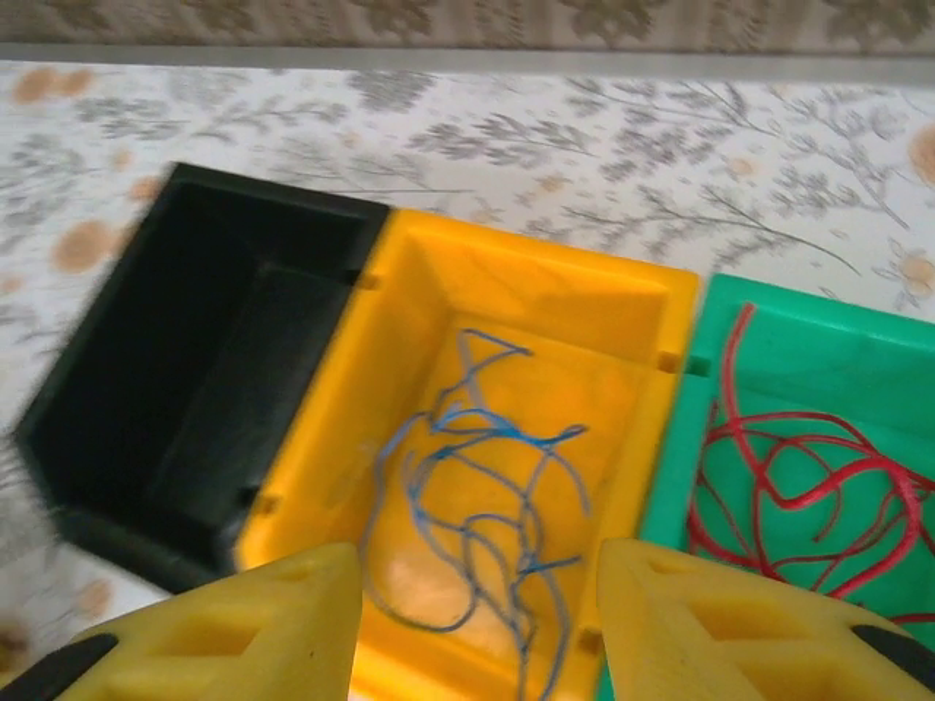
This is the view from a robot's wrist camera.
<question>Is more or less of the green bin at column 680, row 484 found on the photo's right half than on its left half?</question>
<answer>more</answer>
<question>Is the yellow bin at column 643, row 313 closest to the left or right edge of the photo?</question>
<answer>right</answer>
<question>Should a planner that only sees the left half of the picture be able to grasp the yellow bin at column 643, row 313?</question>
<answer>no</answer>
<question>The green bin at column 680, row 484 sits toward which compass direction, east or west, if this photo was taken with the camera level and looking south?</question>
<answer>west</answer>
